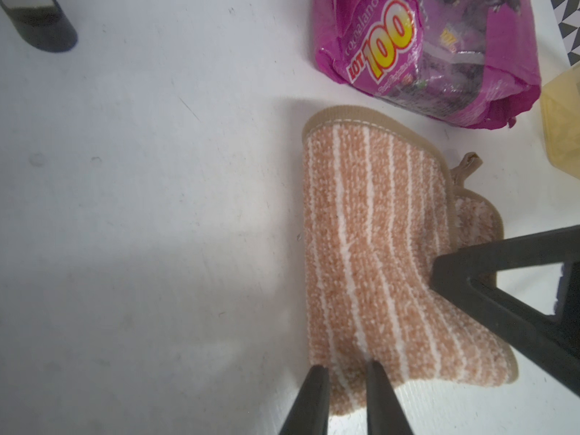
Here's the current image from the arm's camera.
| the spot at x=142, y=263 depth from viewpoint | 10.7 centimeters |
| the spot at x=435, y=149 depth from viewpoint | 12.7 centimeters |
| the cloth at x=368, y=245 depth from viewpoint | 10.7 centimeters |
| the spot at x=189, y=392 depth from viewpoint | 10.4 centimeters |
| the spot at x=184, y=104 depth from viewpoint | 12.5 centimeters |
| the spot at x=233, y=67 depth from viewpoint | 13.8 centimeters |
